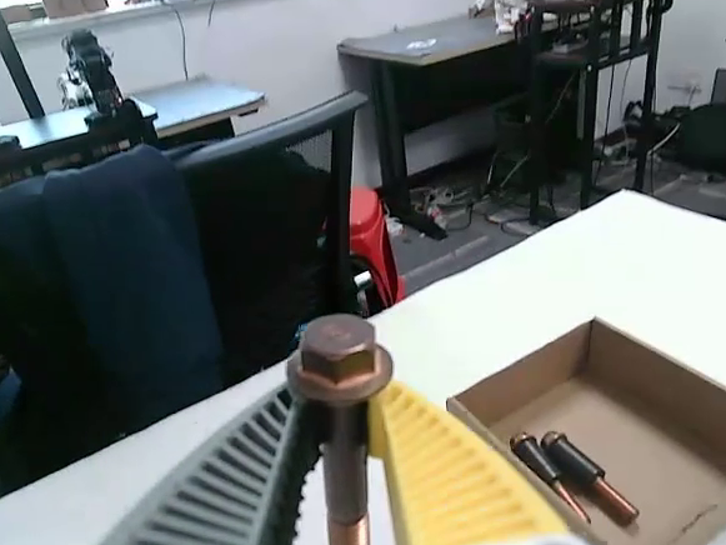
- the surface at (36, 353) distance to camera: 55.5 cm
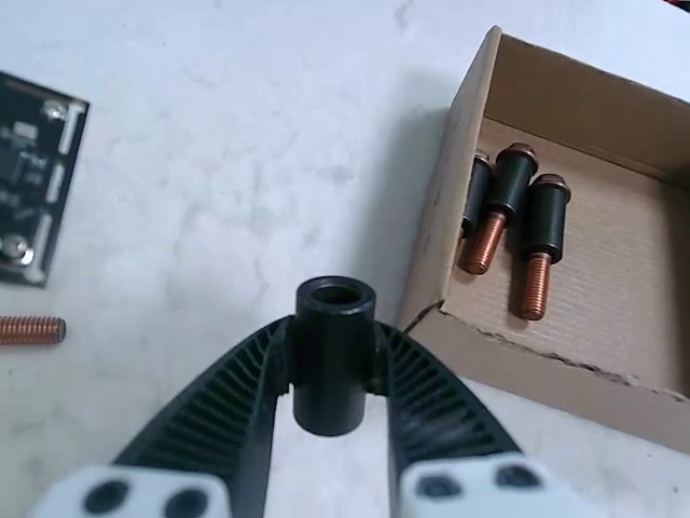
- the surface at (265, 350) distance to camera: 11.4 cm
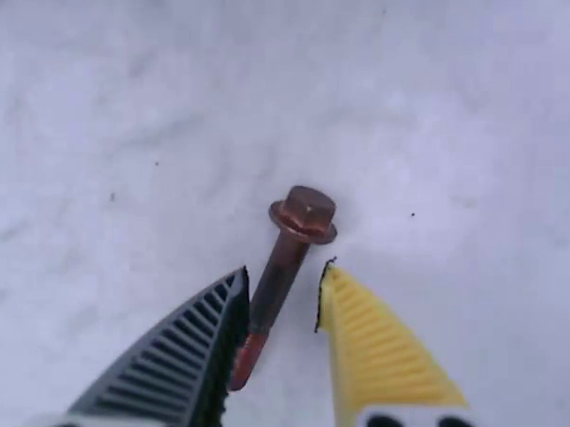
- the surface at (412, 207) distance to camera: 14.3 cm
